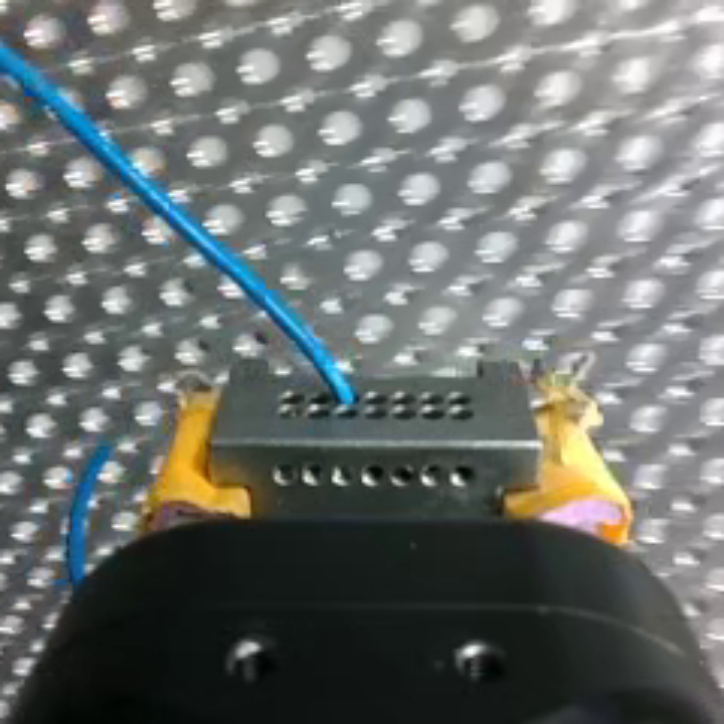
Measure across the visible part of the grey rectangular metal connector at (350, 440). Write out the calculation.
True size ≈ 4.4 cm
Endpoints: (212, 440), (538, 440)
Apparent size = 538 − 212 = 326 px
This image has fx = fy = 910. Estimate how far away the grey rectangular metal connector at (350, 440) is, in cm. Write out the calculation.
Depth = focal length × true size / apparent size = 910 × 4.4 / 326 = 12.3 cm
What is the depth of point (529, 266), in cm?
26.7
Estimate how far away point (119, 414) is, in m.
0.302
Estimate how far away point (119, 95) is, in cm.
25.7
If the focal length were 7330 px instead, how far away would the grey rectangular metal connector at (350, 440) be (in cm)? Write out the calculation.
Depth = focal length × true size / apparent size = 7330 × 4.4 / 326 = 98.9 cm
